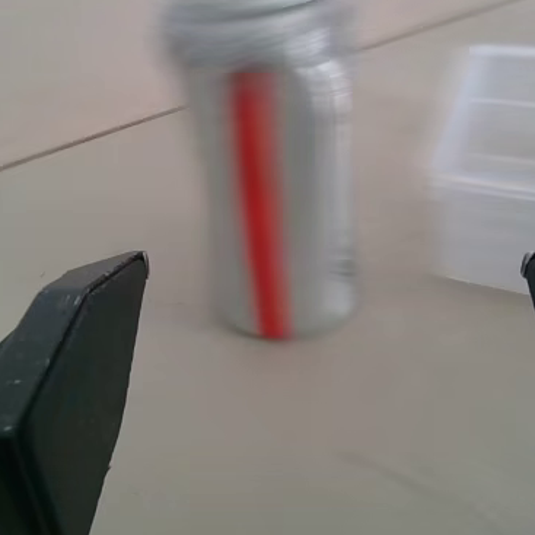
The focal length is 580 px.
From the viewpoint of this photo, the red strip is 14 centimetres away.
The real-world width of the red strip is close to 1 centimetre.
